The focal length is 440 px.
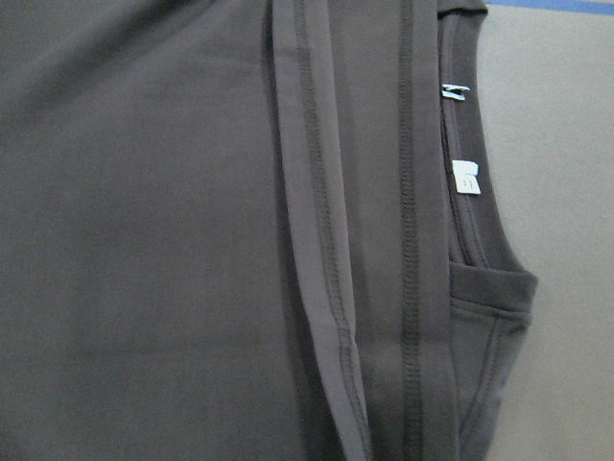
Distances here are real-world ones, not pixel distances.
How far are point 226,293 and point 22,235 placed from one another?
10.2 centimetres

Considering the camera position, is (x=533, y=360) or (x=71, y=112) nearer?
(x=533, y=360)

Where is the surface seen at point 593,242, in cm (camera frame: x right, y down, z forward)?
(14.3, 0.7, 22.2)

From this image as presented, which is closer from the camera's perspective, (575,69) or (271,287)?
(271,287)

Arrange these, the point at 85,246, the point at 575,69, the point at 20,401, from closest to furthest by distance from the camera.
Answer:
the point at 20,401 → the point at 85,246 → the point at 575,69

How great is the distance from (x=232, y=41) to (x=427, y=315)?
0.616 feet

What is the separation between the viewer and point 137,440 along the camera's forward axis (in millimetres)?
180

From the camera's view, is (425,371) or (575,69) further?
(575,69)

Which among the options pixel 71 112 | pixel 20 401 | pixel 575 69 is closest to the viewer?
pixel 20 401

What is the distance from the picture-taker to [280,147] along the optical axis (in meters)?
0.235

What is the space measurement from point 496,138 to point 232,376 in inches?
7.23

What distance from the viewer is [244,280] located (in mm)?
206

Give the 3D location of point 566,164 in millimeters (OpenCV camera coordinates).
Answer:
(139, -35, 238)

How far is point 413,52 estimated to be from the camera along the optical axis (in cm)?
26.0

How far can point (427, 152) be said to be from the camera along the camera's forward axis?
0.764ft

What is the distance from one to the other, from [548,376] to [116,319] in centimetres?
19.3

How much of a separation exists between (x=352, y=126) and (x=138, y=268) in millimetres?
131

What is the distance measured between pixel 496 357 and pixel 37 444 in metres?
0.195

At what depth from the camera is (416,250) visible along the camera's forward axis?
0.214 meters

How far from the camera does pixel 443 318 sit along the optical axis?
202 millimetres

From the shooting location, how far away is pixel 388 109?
24.5cm

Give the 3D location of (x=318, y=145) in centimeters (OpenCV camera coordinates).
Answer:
(0.5, -4.4, 23.4)

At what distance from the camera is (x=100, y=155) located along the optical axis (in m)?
0.229
